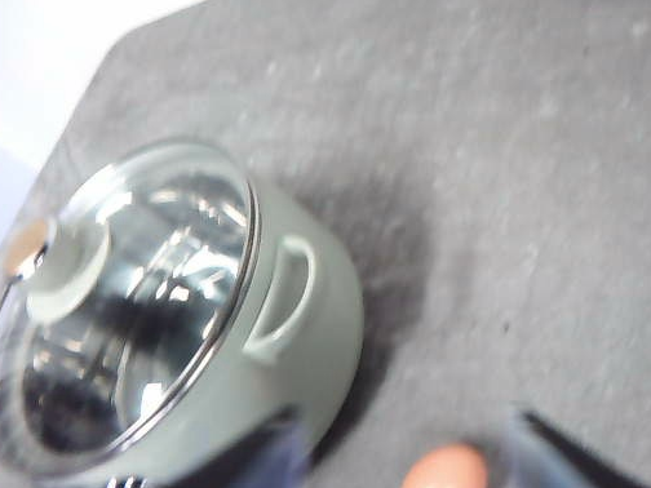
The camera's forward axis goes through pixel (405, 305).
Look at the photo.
**Question:** What would the camera-frame (x right, y down, z forward) coordinates of the lid be, in mm, if you shifted the origin to the gripper's fingertips?
**Answer:** (-213, -37, 310)

